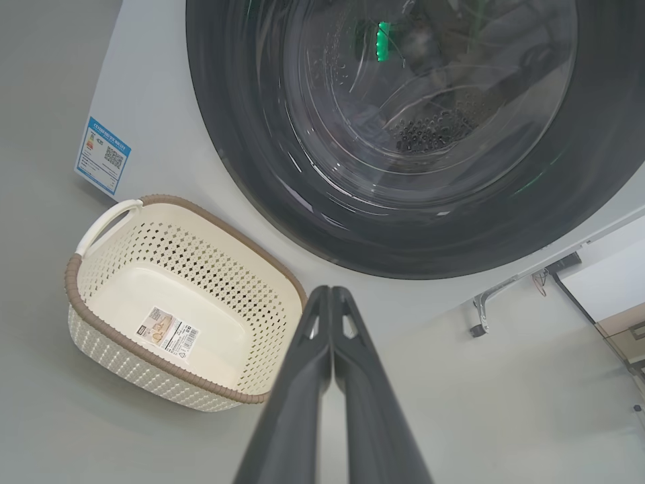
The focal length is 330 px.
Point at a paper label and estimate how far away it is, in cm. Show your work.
Pixel: (173, 335)
Endpoints: (161, 347), (175, 318)
Size in pixels = √((175 - 161)² + (347 - 318)²) = 32 px
Actual size ≈ 5.0 cm
Distance from the camera = focal length · actual size / size in pixels = 330 · 5.0 / 32 = 51.6 cm
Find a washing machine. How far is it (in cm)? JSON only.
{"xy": [555, 113], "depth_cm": 33.4}
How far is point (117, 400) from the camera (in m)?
0.423
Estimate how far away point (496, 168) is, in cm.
38.6
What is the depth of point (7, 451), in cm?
32.0
